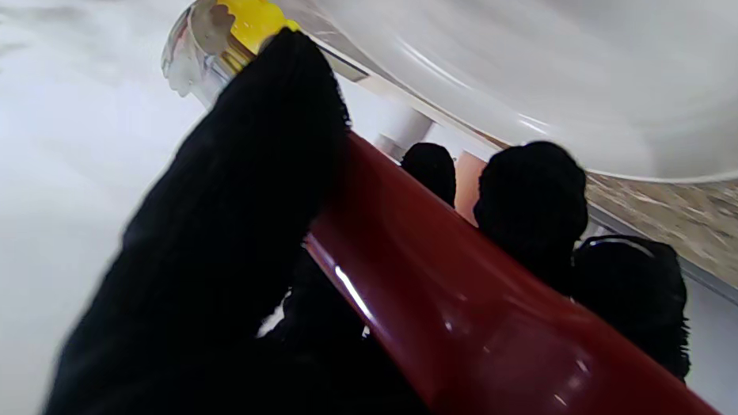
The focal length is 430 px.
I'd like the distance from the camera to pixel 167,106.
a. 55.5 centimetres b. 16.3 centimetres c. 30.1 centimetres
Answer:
a
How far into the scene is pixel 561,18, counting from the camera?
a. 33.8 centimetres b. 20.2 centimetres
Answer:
b
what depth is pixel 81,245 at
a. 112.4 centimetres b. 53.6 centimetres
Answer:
b
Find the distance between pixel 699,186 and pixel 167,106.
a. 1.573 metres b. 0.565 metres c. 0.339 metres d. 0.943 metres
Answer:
b
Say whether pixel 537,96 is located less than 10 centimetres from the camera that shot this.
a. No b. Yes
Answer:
a
